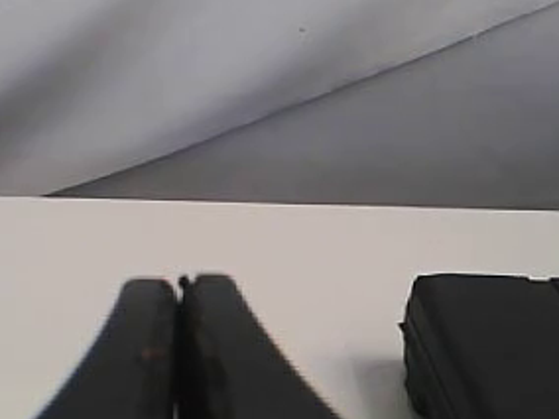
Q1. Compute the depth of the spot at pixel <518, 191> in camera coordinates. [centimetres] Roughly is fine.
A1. 108

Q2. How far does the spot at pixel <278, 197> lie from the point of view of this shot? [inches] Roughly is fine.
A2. 41

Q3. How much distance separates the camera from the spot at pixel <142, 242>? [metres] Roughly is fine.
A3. 0.66

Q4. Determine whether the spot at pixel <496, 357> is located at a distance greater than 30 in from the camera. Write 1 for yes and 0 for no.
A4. 0

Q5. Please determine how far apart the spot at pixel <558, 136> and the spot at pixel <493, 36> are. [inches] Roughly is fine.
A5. 5

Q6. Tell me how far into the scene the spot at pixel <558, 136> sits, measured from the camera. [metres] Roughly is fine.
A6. 1.05

